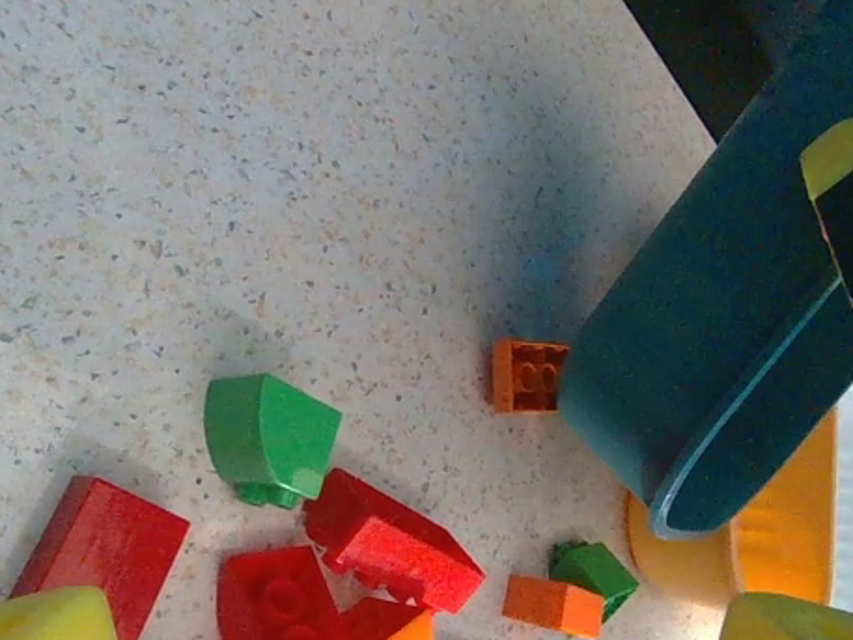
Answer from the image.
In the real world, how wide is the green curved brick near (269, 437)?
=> 1.7 inches.
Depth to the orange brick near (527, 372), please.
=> 12.7 inches.
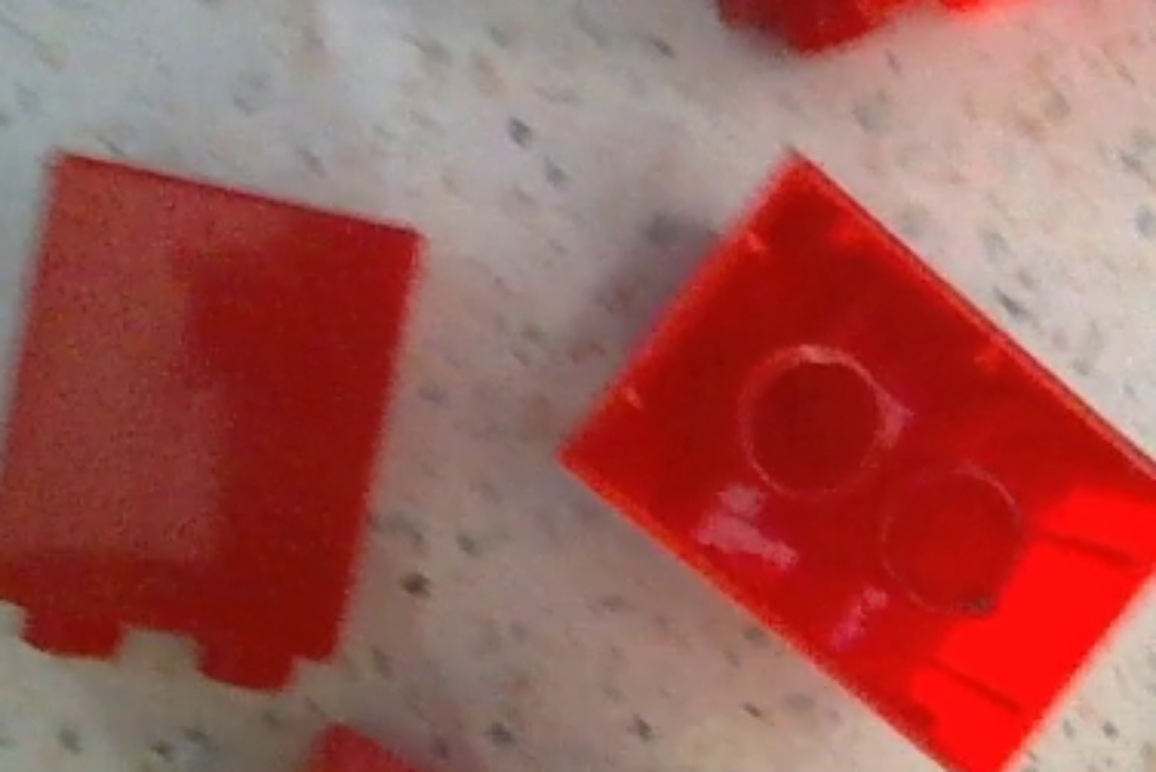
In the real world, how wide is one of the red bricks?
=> 1.2 inches.
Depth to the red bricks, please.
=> 4.2 inches.
